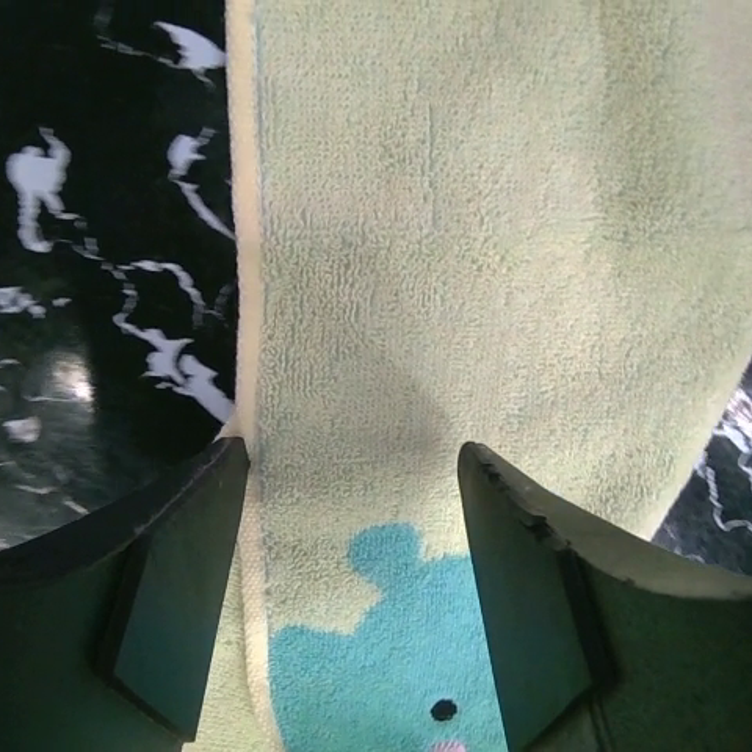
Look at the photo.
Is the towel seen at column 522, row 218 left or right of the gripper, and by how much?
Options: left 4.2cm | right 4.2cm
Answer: right 4.2cm
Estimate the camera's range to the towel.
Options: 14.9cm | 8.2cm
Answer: 14.9cm
